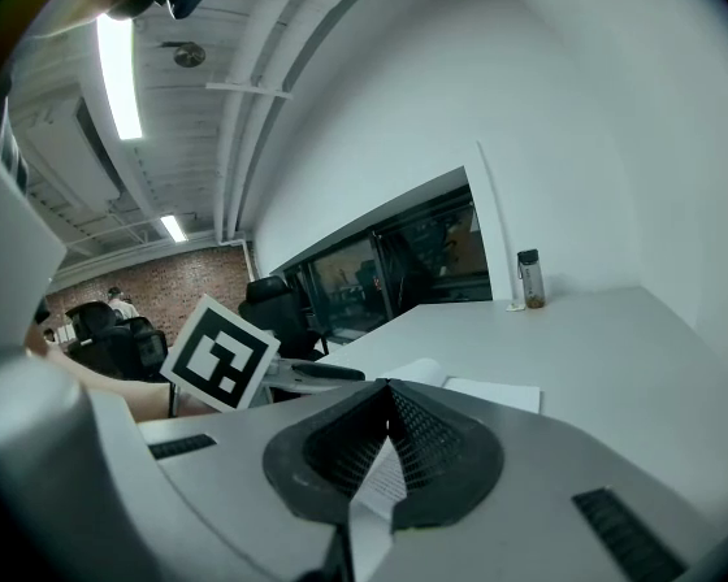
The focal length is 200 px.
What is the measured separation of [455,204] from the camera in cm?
102.1

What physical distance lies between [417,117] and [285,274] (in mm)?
3385

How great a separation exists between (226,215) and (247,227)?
3.532 ft

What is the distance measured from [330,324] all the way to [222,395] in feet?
8.858

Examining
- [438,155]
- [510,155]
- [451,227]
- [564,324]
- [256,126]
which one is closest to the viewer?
[564,324]

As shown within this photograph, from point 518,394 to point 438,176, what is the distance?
2.983 feet

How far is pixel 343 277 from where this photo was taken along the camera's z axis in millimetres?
2188

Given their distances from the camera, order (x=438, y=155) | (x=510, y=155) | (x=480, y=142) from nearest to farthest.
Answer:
(x=510, y=155)
(x=480, y=142)
(x=438, y=155)

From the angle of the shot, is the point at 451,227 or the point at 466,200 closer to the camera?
the point at 466,200

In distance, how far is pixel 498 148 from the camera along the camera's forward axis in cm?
56.6

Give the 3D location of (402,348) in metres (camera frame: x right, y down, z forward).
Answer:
(0.115, 0.178, 0.581)

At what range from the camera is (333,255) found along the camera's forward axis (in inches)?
88.32

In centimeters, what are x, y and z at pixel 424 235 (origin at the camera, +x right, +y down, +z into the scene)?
(41.3, -38.3, 127.8)

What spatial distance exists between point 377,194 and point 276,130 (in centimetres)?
156.1

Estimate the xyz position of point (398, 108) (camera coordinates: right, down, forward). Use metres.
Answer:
(0.164, -1.012, 0.830)

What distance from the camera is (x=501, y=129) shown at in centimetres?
52.8

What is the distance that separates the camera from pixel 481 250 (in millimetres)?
1003

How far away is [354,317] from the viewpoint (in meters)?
2.249

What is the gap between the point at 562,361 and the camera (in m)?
0.249

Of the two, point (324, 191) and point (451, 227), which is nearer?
point (451, 227)

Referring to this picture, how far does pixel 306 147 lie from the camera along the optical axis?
1604mm

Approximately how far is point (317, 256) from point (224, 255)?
9.334ft

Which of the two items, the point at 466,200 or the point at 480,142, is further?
the point at 466,200
